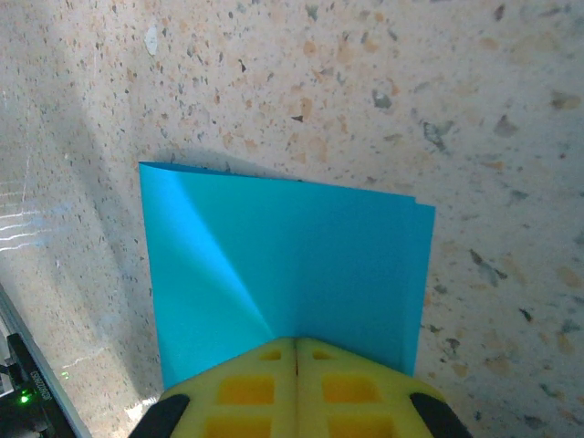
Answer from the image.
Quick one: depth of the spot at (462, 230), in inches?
2.4 inches.
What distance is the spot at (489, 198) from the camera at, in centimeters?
5.6 centimeters.
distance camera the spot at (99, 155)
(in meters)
0.153 meters.
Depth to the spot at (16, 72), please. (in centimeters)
20.6 centimeters.
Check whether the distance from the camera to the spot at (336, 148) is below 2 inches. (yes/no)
No.
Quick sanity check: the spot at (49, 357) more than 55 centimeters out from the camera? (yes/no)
No.
